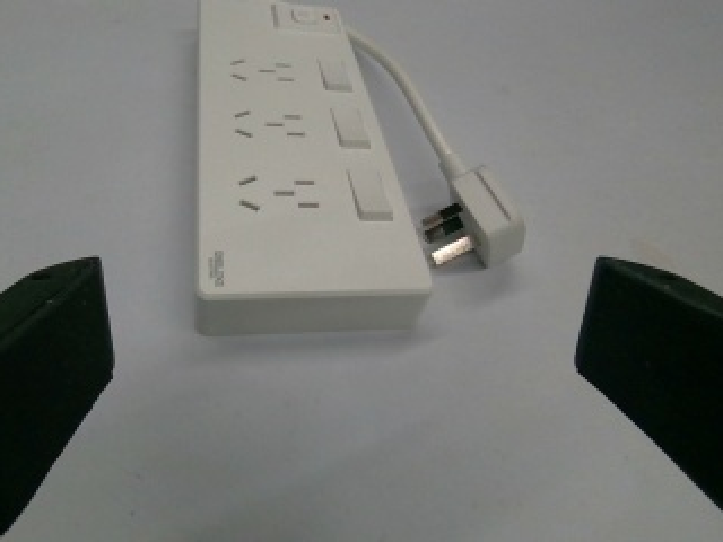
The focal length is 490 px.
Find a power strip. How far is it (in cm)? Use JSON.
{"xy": [312, 265], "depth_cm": 17.6}
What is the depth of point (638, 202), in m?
0.266
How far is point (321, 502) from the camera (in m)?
0.152
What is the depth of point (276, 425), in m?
0.165
